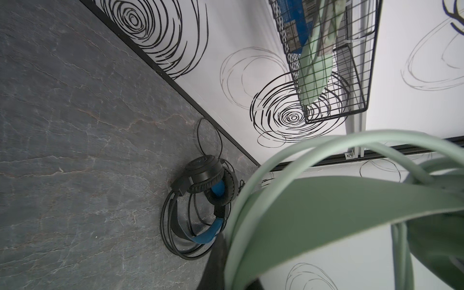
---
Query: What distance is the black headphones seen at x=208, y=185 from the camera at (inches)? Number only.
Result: 14.2
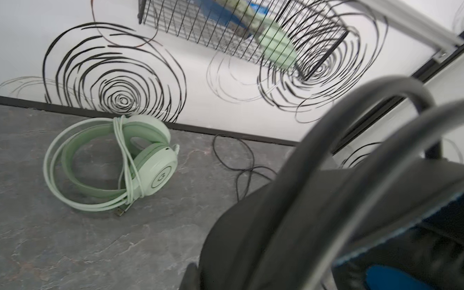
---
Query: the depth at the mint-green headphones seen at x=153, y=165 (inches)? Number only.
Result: 15.6
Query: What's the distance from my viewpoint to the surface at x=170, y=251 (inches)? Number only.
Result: 16.7
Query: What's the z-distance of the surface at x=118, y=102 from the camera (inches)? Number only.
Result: 21.5
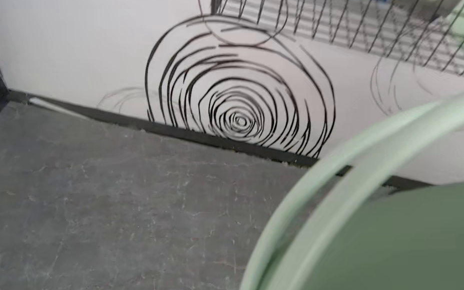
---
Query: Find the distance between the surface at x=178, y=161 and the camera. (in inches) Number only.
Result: 20.8
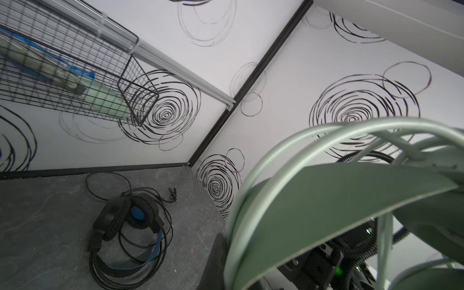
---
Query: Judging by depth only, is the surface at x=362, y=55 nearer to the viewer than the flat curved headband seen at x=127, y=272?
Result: No
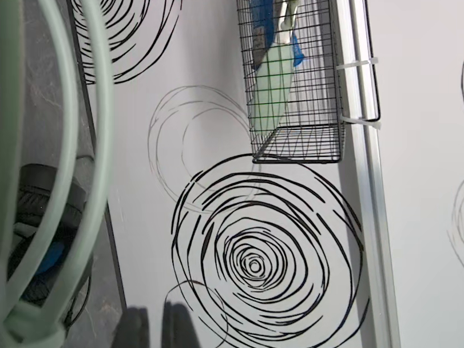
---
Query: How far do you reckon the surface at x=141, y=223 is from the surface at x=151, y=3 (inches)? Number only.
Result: 14.3
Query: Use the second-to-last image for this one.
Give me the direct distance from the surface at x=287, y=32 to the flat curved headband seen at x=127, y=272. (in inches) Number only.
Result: 38.7
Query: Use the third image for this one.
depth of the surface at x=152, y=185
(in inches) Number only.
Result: 19.6
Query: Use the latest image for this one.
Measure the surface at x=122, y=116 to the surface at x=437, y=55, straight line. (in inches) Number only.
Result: 18.2
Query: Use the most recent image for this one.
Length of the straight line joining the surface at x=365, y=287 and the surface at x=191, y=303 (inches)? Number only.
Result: 11.1
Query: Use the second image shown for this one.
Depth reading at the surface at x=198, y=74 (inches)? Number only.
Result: 22.0
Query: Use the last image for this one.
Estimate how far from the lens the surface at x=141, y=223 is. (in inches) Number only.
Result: 27.6
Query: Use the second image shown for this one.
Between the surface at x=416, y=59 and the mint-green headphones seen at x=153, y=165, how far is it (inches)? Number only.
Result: 29.2
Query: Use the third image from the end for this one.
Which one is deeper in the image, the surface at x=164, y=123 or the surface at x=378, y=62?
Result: surface at x=164, y=123
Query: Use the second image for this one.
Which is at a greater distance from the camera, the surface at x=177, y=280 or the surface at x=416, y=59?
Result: surface at x=416, y=59
